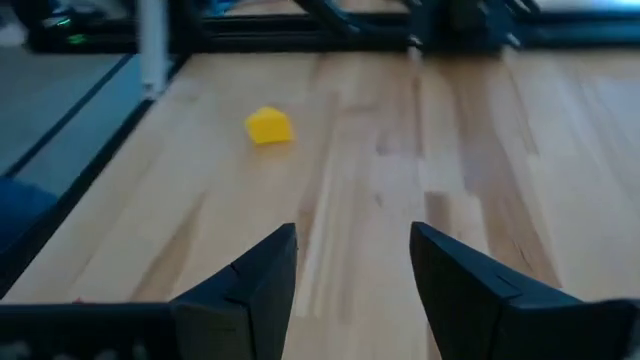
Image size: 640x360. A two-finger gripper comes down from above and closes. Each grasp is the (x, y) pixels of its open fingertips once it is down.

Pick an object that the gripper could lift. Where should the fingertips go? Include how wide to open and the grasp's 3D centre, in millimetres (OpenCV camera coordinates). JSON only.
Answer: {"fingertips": [[239, 137], [304, 129]], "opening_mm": 66, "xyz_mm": [-54, -48, 326]}

